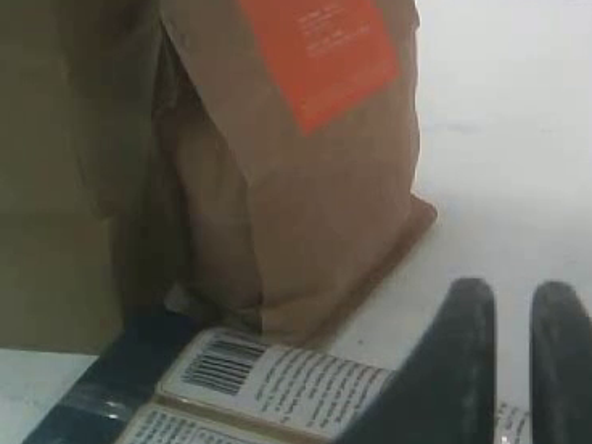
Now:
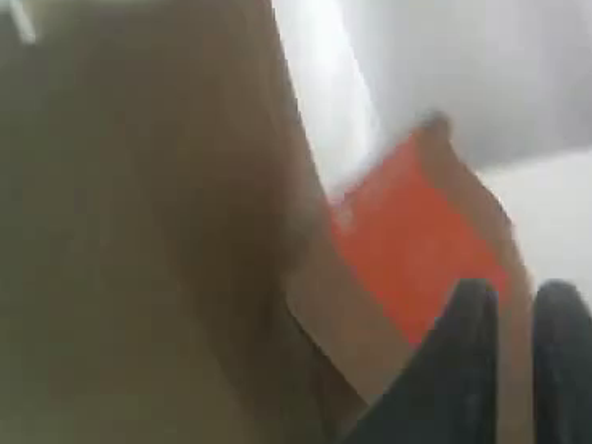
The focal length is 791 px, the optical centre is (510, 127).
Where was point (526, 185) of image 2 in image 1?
[437, 5]
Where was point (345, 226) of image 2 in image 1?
out of view
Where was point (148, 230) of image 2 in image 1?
out of view
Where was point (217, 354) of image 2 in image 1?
[64, 41]
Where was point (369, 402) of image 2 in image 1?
[224, 141]
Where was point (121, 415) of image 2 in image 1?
out of view
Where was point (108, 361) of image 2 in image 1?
out of view
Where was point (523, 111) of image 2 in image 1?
out of view
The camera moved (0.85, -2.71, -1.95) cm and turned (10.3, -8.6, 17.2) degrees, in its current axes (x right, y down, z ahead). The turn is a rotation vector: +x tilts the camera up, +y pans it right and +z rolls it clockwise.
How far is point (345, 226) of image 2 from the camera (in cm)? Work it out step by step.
Same point in image 1: out of view, so can't triangulate
Depth by eye: about 33.1 cm
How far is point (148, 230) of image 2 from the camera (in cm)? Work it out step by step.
Same point in image 1: out of view, so can't triangulate
Depth by eye: about 28.4 cm
